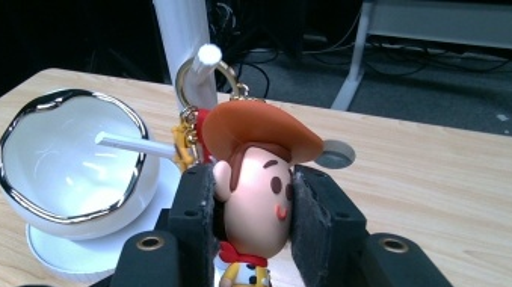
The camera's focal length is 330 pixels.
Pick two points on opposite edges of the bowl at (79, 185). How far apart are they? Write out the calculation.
Real size ≈ 12.5 cm
Edge pixels: (48, 93), (103, 234)
Size in the image = √((103 − 48)² + (234 − 93)²) = 151 px
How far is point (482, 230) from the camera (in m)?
0.287
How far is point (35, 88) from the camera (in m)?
0.564
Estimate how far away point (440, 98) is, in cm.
143.1
